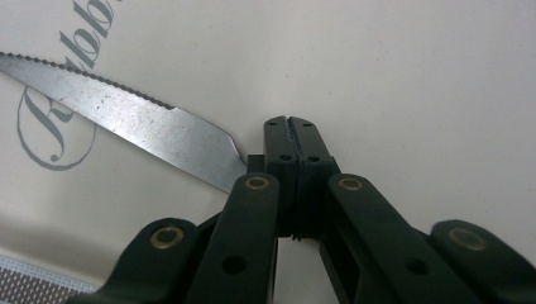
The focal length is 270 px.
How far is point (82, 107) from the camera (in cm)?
10.3
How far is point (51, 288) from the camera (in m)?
0.10
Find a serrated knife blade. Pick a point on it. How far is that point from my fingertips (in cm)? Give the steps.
Where the fingertips would meet: pixel (292, 167), depth ≈ 11.2 cm
Serrated knife blade: pixel (180, 137), depth ≈ 9.8 cm
Ahead = object depth - fingertip depth = 9.8 - 11.2 = -1.4 cm
Right of the fingertips ≈ -4.2 cm
Down from the fingertips ≈ -1.2 cm
Total distance = √(ahead² + right² + down²) = √((-1.4)² + (-4.2)² + (-1.2)²) = 4.6 cm
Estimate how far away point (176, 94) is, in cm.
10.4
